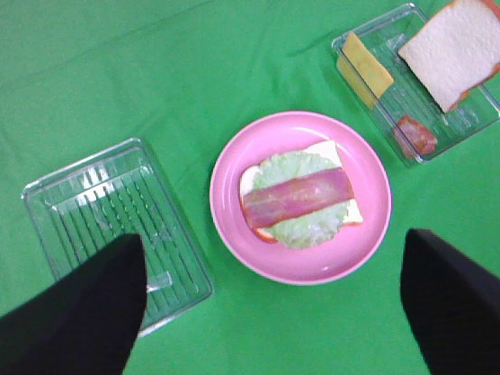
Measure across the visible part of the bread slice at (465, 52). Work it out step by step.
True size ≈ 10.3 cm
Edges: (434, 14), (486, 78)
Size in pixels = √((486 - 434)² + (78 - 14)²) = 82 px
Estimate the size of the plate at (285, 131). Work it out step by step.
True size ≈ 20.5 cm
Edges: (236, 134), (363, 262)
Size in pixels = √((363 - 236)² + (262 - 134)²) = 180 px
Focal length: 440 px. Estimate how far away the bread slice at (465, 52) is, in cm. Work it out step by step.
Distance from the camera = focal length · true size / size in pixels = 440 · 10.3 / 82 = 55.3 cm
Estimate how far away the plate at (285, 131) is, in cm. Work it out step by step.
Distance from the camera = focal length · true size / size in pixels = 440 · 20.5 / 180 = 50.1 cm
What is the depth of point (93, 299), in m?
0.088
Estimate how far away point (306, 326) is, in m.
0.490
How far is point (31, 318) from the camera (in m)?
0.077
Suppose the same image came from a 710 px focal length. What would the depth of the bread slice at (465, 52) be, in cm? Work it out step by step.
Distance from the camera = focal length · true size / size in pixels = 710 · 10.3 / 82 = 89.2 cm
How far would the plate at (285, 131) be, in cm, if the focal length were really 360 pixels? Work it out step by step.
Distance from the camera = focal length · true size / size in pixels = 360 · 20.5 / 180 = 41.0 cm
